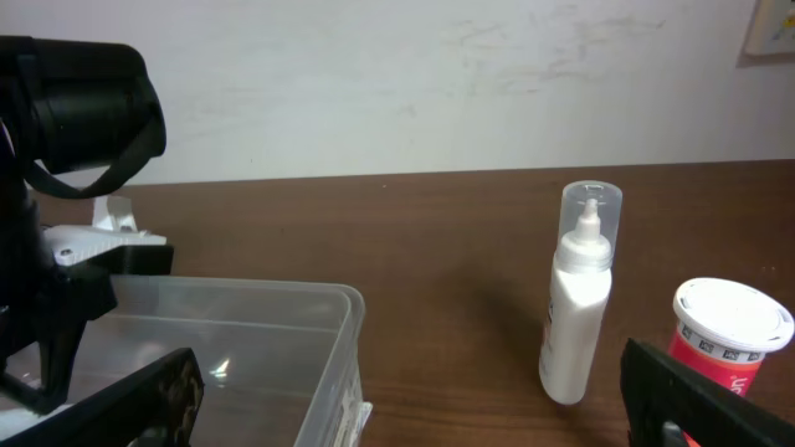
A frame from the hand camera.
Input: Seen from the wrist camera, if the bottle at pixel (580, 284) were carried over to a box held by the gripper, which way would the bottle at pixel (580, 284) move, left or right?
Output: Left.
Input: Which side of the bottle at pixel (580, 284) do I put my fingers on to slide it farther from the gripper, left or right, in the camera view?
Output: Left.
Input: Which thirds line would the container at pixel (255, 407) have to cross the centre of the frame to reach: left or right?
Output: Right.
